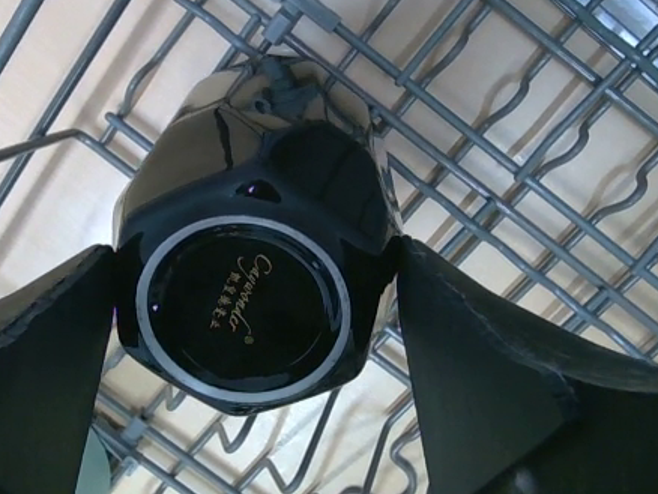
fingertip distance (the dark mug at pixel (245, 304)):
2.1 centimeters
